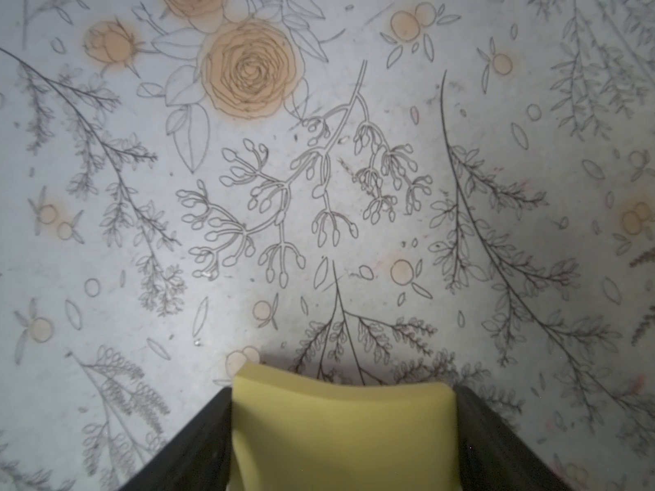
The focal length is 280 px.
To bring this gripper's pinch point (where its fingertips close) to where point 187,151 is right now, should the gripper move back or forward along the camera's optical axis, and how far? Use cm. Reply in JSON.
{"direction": "forward", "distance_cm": 1.7}

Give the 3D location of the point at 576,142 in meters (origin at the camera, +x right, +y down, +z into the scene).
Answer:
(0.102, -0.039, 0.105)

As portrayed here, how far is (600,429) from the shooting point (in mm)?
98

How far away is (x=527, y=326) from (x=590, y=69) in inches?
4.03

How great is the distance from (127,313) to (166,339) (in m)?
0.018

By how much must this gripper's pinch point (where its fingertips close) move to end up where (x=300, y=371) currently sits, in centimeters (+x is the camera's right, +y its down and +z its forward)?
(-1.7, -0.7, 1.0)

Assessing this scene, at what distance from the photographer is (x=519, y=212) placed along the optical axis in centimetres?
10.4

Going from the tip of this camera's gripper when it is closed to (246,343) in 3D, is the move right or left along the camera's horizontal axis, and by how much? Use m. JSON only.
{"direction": "left", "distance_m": 0.037}

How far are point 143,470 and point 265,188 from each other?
0.083 metres

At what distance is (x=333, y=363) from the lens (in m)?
0.104

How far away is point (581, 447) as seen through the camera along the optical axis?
0.321ft

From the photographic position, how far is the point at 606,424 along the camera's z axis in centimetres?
9.8

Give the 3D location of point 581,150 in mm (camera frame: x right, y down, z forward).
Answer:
(103, -36, 105)

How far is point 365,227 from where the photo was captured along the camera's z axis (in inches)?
4.21

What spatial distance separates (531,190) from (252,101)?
11.6 cm

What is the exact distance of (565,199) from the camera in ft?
0.341

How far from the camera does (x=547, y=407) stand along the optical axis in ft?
0.326

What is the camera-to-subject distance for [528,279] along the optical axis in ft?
0.337

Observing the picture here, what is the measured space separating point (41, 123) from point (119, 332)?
0.083 meters

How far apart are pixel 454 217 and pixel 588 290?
0.194 ft

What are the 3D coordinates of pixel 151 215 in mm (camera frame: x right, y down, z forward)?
(-68, -11, 111)

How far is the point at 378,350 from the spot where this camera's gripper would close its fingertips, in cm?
2.0
